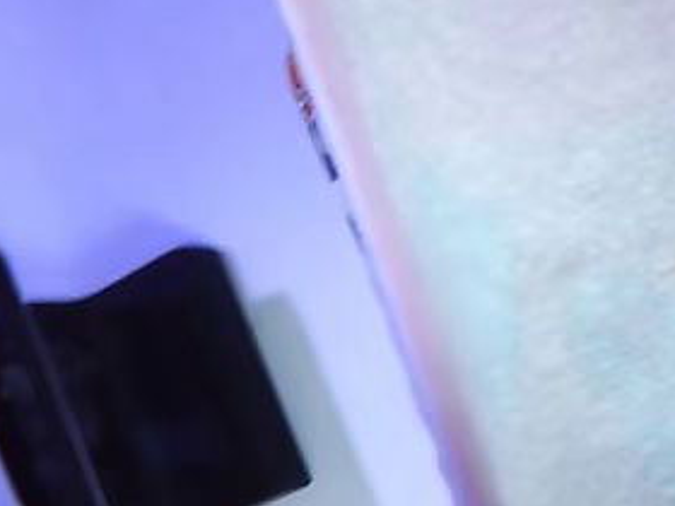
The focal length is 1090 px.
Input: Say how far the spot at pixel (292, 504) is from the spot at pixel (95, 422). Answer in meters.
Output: 0.069 m
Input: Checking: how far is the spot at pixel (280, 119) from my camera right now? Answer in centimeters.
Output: 35.0 cm
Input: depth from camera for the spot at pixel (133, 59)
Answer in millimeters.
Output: 380 mm
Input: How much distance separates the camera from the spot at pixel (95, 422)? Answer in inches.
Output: 12.6 in
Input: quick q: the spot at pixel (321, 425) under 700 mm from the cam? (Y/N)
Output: Y
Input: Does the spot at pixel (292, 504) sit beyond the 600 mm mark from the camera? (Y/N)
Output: N
